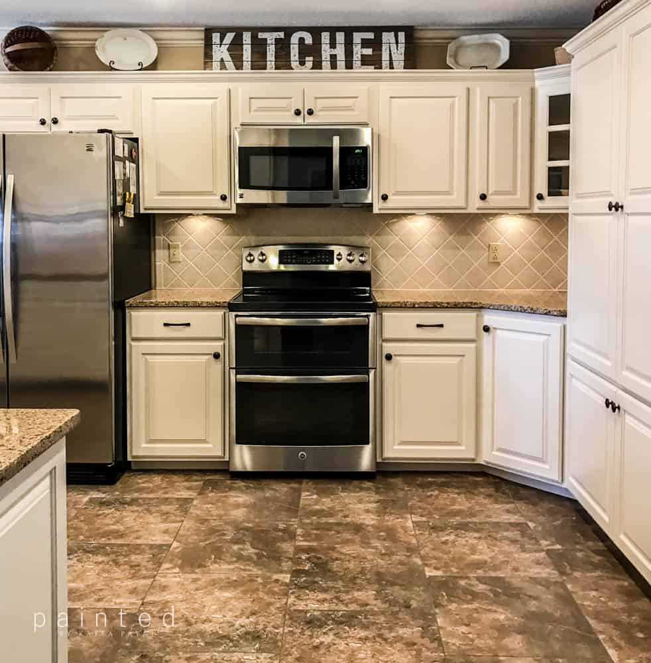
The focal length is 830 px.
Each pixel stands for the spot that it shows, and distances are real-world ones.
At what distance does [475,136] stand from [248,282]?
1448 millimetres

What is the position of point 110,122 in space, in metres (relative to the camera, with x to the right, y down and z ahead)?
(-1.13, -1.10, 4.39)

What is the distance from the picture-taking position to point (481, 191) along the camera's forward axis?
14.3 feet

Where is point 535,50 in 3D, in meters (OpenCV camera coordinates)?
(1.17, -1.56, 4.63)

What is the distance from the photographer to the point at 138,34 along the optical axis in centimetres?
455

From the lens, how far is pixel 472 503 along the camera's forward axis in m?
3.85

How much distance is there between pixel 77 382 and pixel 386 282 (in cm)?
178

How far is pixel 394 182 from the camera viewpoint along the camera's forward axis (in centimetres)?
437

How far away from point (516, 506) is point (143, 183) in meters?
2.50

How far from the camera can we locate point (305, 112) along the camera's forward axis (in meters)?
4.37

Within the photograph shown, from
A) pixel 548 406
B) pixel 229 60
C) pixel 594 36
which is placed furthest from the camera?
pixel 229 60

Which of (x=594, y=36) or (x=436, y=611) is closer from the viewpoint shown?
(x=436, y=611)

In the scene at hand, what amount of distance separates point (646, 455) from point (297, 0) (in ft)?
8.83

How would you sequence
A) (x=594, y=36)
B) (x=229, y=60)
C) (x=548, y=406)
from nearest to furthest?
(x=594, y=36) < (x=548, y=406) < (x=229, y=60)

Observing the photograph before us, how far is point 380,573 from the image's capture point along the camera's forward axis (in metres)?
3.05

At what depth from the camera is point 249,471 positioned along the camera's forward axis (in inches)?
166

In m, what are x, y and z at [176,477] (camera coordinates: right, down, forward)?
(-0.76, 0.74, 4.25)

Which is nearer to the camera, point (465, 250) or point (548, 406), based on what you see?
point (548, 406)

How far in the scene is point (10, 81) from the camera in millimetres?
4375

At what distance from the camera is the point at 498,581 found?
298 centimetres

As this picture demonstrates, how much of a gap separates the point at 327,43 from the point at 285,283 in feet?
4.36

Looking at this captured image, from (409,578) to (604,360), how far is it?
3.60 ft

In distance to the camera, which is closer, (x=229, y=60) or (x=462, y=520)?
(x=462, y=520)
